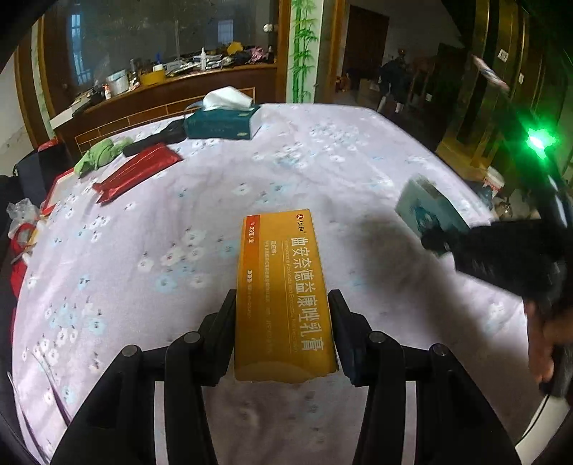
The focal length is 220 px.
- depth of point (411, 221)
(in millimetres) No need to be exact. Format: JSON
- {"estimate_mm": 196}
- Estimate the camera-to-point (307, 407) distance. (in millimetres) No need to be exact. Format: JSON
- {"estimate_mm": 137}
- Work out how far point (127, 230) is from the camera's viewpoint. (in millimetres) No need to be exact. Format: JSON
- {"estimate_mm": 243}
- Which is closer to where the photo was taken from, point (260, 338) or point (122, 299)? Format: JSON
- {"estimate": "point (260, 338)"}
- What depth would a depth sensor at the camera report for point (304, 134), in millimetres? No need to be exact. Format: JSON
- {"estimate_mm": 428}
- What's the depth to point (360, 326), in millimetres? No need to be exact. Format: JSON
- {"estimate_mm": 85}
